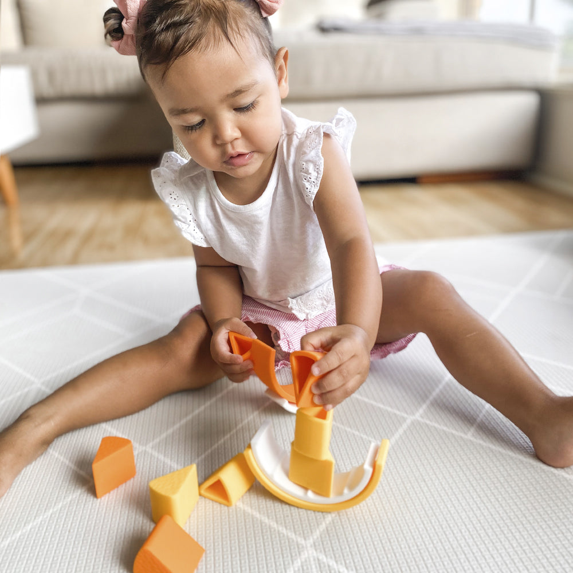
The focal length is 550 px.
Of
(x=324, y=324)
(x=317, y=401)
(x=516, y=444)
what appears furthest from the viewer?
(x=324, y=324)

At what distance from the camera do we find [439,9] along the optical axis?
242cm

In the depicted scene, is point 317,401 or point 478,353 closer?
point 317,401

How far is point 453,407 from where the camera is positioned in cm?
63

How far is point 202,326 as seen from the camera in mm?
673

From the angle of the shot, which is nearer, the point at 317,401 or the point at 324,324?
the point at 317,401

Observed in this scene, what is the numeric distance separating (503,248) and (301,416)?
33.4 inches

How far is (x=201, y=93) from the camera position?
50 cm

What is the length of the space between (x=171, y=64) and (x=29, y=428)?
39 cm

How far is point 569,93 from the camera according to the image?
1652 mm

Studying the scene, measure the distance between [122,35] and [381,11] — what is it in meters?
1.96

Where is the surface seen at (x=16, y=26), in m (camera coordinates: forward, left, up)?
(2.43, 1.20, 1.15)

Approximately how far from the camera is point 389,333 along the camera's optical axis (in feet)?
2.17

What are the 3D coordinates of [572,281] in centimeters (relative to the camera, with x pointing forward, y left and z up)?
(97, -51, 1)

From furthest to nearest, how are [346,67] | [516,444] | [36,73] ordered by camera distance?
[36,73]
[346,67]
[516,444]

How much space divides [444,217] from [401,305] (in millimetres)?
920

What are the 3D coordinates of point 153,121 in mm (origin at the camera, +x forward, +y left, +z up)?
(2215, 536, 668)

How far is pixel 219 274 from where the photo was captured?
0.70m

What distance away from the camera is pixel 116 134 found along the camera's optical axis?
2217 mm

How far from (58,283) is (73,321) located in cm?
21

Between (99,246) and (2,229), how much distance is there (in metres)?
0.37

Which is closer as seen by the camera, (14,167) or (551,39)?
(551,39)

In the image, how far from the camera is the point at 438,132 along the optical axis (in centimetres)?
178
